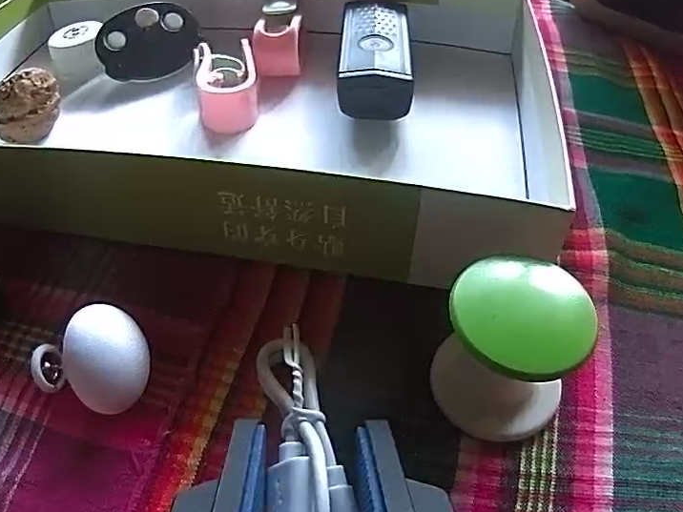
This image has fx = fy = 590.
Q: Keeping the green-topped mushroom holder located at 519,329 where it is, which way must the box located at 156,195 be moved to reach it, right or left?
A: right
Q: In terms of width, is the grey egg-shaped gadget larger than 9 millimetres?
A: yes
Q: Please say which way the grey egg-shaped gadget must be moved horizontally for it to be centred in this photo.
A: right
Q: For the box located at 156,195 to reach the grey egg-shaped gadget, which vertical direction in the image does it need to move?
A: down
